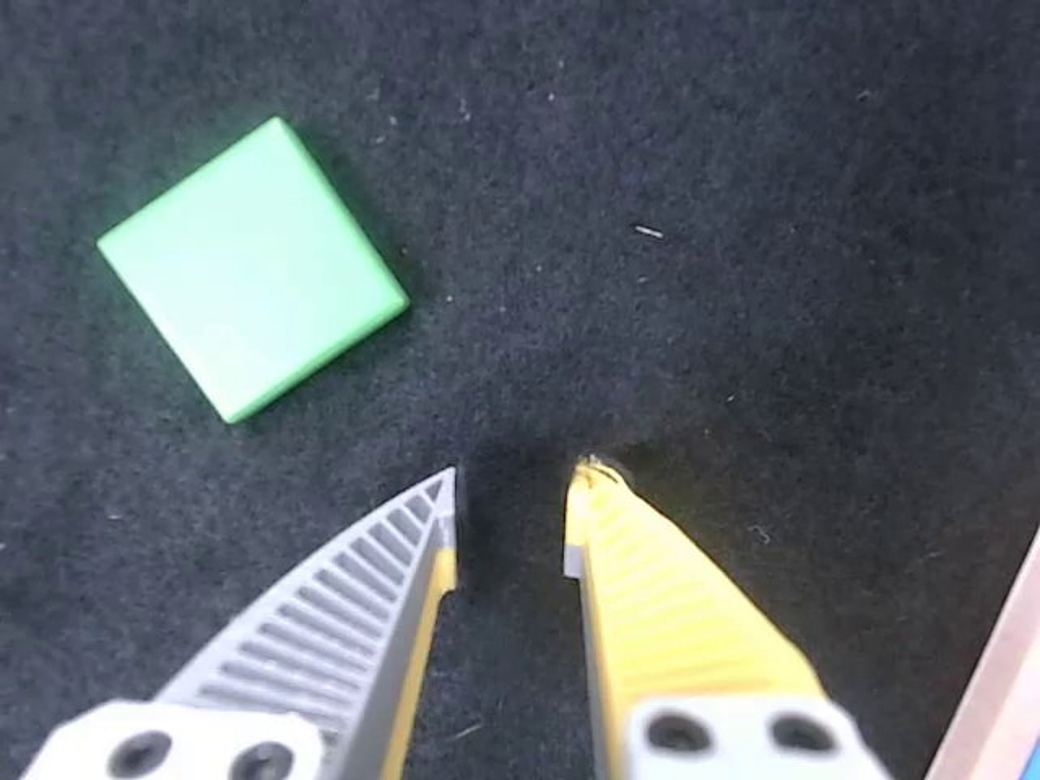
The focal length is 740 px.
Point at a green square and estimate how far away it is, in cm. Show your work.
Pixel: (252, 268)
Edge pixels: (187, 177), (320, 368)
Size in the image = sqrt((320 - 187)^2 + (368 - 177)^2) = 233 px
Actual size: about 3.5 cm
Distance from the camera = focal length * actual size / size in the image = 740 * 3.5 / 233 = 11.1 cm
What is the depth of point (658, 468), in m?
0.131
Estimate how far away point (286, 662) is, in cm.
8.4
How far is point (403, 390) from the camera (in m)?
0.128
